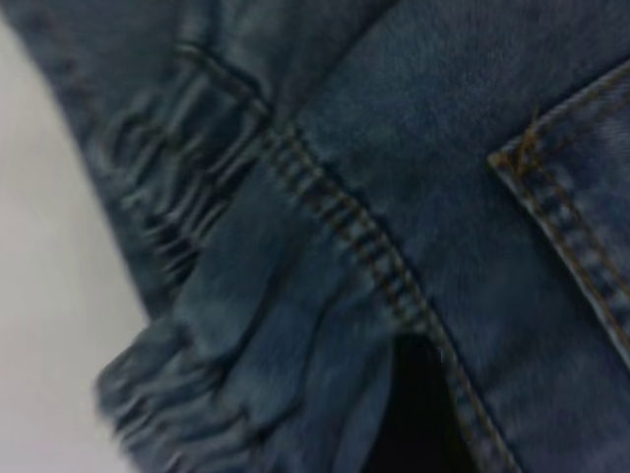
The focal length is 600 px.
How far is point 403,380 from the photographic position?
105mm

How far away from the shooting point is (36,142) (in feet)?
0.801

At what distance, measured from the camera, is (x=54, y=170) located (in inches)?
9.74

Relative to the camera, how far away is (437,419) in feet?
0.306

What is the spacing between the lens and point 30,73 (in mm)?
234

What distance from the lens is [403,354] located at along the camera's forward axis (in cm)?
11.7

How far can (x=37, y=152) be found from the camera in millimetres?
245

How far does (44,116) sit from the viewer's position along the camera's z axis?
0.788 ft

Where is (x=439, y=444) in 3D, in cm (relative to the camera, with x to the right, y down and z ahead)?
(1.7, 2.8, 8.6)

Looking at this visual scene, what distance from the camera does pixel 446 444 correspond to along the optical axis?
0.086m

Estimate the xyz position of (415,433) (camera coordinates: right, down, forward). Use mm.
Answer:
(14, 28, 89)
